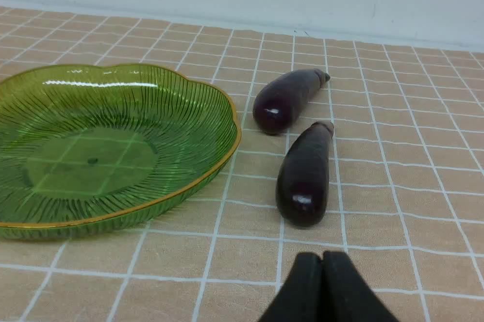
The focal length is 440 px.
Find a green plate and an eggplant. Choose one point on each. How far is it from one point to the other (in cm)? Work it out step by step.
Green plate: at (113, 137), depth ≈ 40.7 cm
Eggplant: at (284, 96), depth ≈ 43.0 cm
Gap in the image plane ≈ 16.1 cm
Depth gap = 43.0 - 40.7 = 2.3 cm
Total distance = sqrt(gap in the image plane^2 + depth gap^2) = sqrt(16.1^2 + 2.3^2) = 16.3 cm
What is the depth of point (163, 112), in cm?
43.7
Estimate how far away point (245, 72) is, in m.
0.562
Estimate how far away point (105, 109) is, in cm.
43.6
